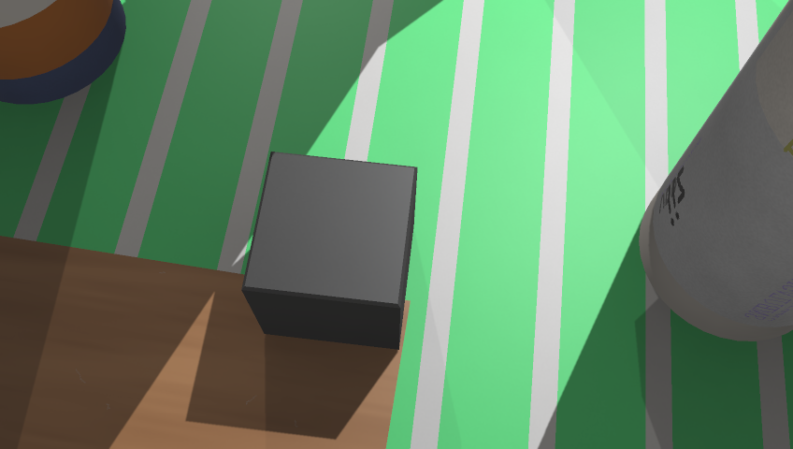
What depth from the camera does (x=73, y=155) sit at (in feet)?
0.86

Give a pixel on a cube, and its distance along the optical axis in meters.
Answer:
(332, 250), 0.204 meters

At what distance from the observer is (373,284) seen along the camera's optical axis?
20.0cm

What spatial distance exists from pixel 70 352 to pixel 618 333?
16.6cm

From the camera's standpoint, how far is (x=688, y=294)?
0.746 feet

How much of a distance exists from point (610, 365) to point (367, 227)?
0.287ft

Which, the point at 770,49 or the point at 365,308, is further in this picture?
the point at 365,308

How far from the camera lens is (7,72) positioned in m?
0.25

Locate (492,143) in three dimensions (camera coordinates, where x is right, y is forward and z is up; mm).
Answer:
(33, 265, 28)

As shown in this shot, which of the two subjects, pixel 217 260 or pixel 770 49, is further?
pixel 217 260

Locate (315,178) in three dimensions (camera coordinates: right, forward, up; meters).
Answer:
(-0.022, 0.213, 0.013)

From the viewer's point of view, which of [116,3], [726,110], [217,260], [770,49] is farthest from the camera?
[116,3]

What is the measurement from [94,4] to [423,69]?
11.2cm

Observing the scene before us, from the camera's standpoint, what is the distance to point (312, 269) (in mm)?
201

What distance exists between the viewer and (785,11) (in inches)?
6.40

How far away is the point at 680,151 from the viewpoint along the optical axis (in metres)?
0.26

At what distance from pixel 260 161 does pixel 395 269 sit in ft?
0.27

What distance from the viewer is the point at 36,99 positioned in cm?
26.9
